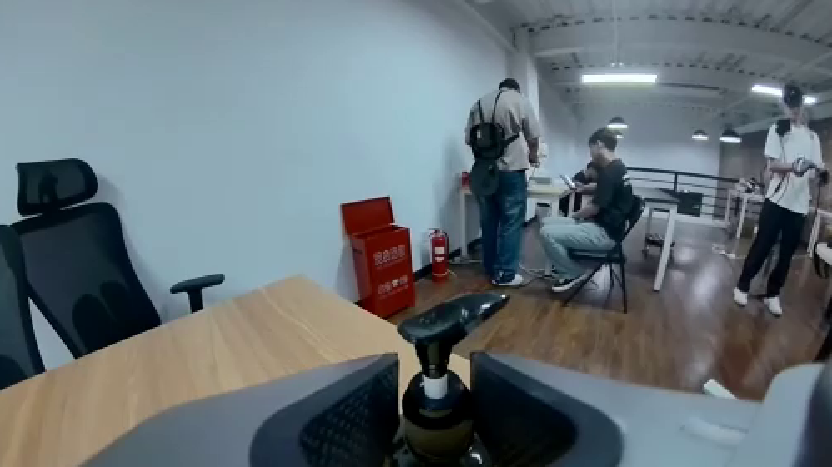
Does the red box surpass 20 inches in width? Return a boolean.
False
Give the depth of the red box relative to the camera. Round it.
Roughly 52 inches from the viewpoint.
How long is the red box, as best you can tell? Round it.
around 27 inches
